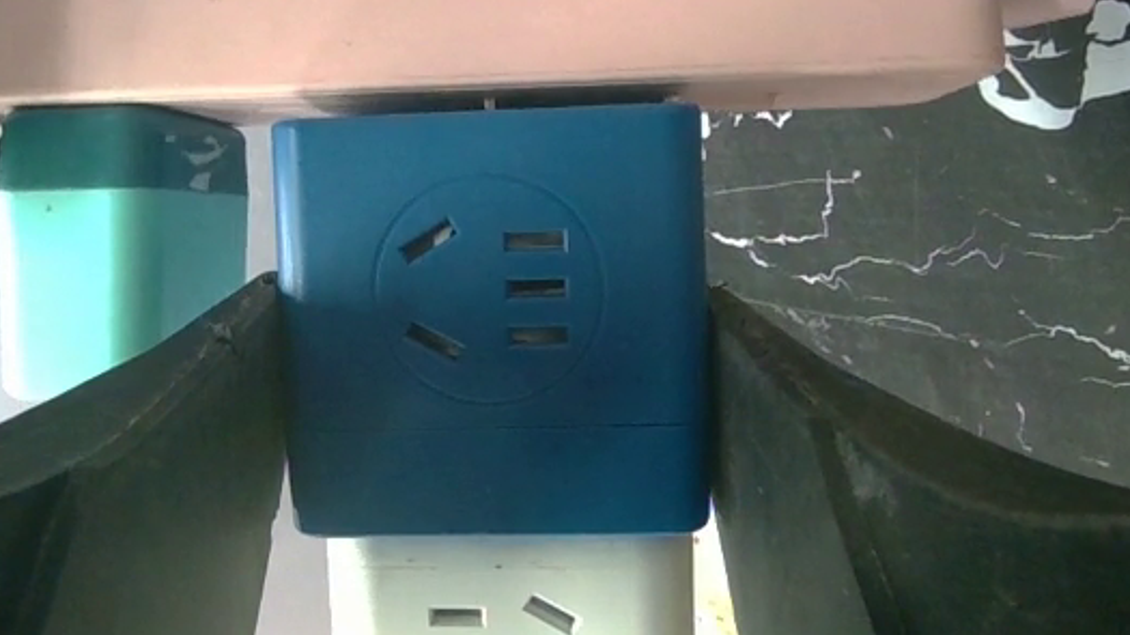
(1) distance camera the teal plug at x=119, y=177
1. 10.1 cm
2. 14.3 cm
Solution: 2
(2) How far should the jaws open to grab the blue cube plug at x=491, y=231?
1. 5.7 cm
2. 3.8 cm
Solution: 1
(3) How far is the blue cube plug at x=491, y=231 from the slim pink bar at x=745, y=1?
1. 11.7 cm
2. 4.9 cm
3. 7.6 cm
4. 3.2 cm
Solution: 2
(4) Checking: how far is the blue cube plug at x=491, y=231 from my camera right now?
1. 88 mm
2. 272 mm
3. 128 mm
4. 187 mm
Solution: 3
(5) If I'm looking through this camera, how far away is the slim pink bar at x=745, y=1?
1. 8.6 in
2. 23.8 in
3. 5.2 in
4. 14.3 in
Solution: 3
